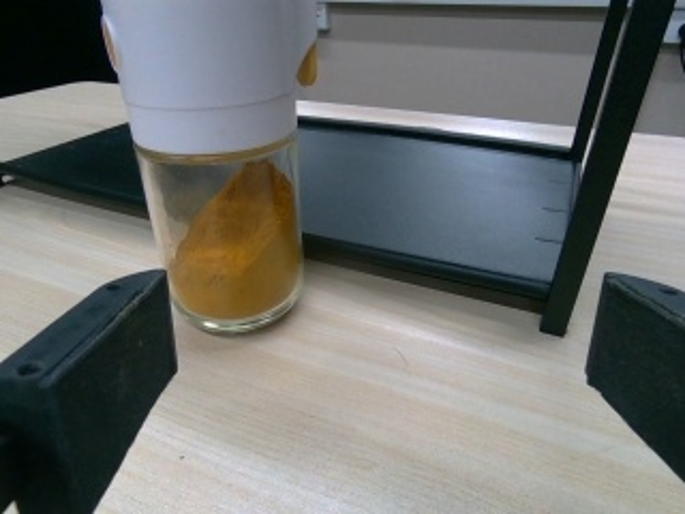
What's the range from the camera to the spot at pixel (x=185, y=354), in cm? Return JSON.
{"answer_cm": 25.0}
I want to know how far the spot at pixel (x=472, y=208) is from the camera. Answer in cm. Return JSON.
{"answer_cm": 36.7}
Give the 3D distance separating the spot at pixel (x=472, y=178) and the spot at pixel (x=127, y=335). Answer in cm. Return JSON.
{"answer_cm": 38.4}
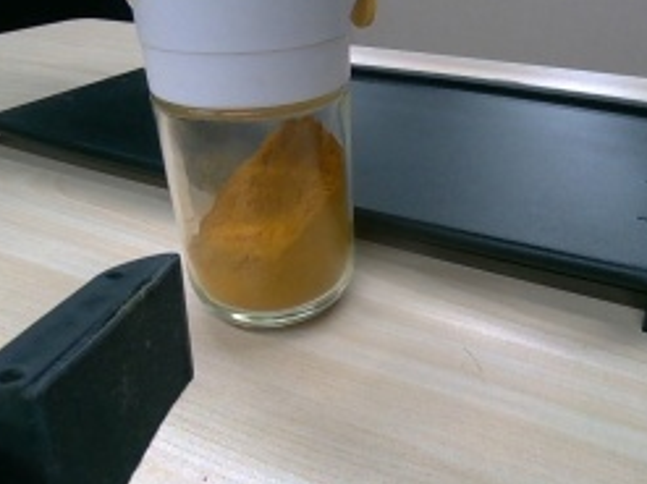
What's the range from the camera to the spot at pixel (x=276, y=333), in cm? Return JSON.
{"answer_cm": 26.8}
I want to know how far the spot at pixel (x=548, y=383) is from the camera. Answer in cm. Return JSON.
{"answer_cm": 23.0}
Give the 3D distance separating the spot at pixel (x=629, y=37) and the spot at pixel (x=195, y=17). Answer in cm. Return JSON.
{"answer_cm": 155.6}
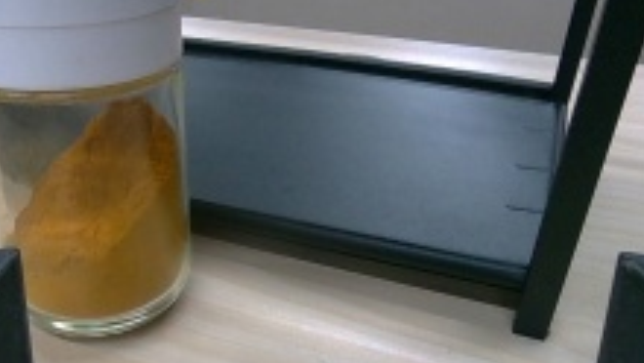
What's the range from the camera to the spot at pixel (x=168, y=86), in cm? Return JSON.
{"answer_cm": 23.0}
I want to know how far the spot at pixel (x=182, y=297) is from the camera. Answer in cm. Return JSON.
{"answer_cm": 28.0}
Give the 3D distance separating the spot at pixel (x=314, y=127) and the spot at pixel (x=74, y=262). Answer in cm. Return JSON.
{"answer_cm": 22.0}
